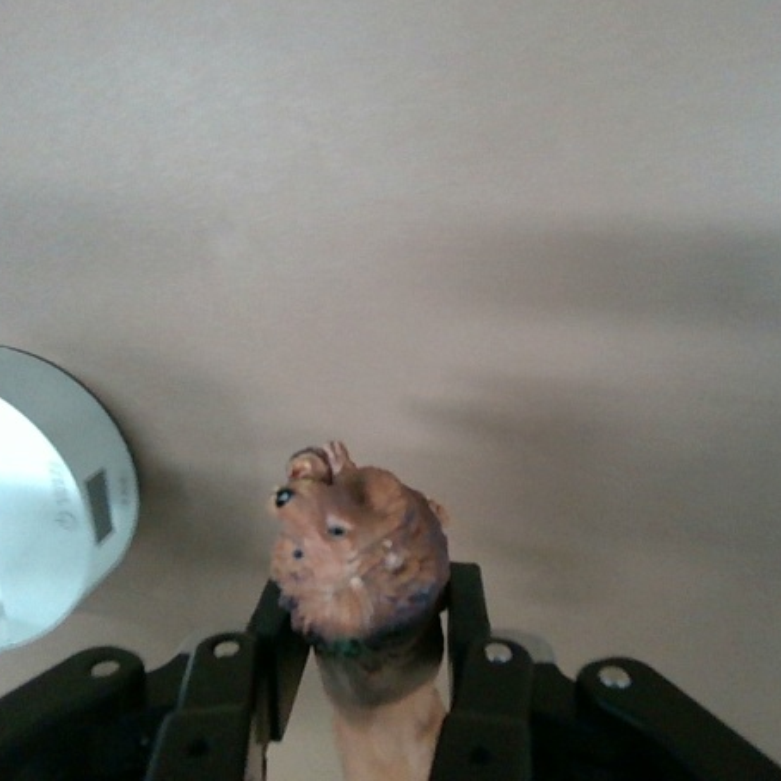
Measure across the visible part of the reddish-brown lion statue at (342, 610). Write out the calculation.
Physical size ≈ 3.0 cm
Opposite edges: (288, 610), (439, 610)
Size in the image = 439 − 288 = 151 px
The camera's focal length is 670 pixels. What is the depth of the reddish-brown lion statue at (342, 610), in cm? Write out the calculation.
Distance from the camera = focal length × physical size / size in the image = 670 × 3.0 / 151 = 13.3 cm
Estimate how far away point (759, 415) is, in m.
0.245
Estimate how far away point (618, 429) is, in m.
0.251
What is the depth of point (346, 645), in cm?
12.7
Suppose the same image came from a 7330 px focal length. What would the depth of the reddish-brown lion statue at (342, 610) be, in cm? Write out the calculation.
Distance from the camera = focal length × physical size / size in the image = 7330 × 3.0 / 151 = 145.6 cm
